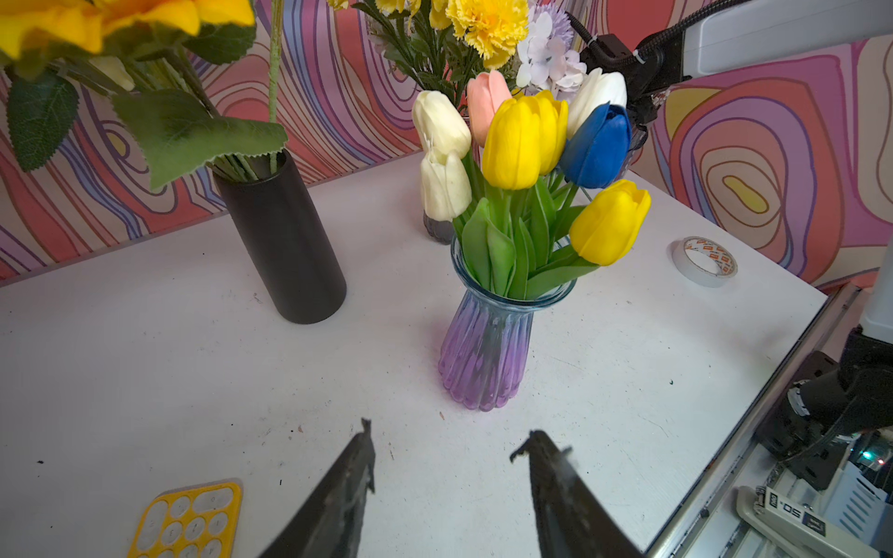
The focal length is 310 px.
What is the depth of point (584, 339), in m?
0.452
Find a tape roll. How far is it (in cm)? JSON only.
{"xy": [711, 277], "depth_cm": 51.4}
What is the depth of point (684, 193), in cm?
71.3
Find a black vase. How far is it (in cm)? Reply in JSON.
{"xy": [271, 208], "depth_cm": 30.6}
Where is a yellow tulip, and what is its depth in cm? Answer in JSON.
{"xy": [606, 227], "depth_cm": 16.2}
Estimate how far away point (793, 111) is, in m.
0.526
